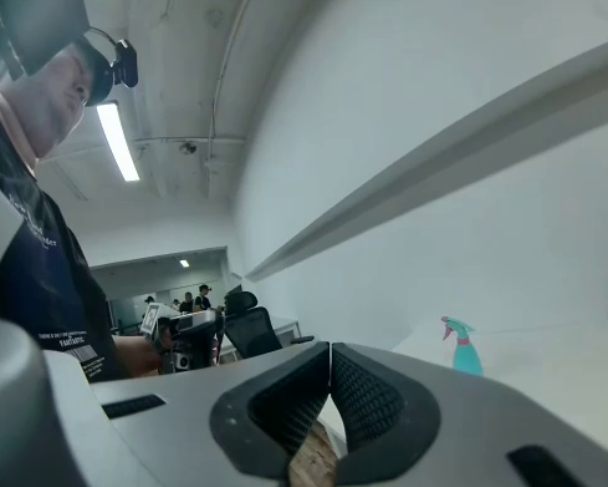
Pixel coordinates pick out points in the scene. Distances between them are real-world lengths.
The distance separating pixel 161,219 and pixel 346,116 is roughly 12 feet.
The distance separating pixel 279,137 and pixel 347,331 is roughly 5 feet.
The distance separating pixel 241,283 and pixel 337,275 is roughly 9 feet.
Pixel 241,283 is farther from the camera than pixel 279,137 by 7 feet.
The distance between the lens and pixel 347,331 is 4 feet.
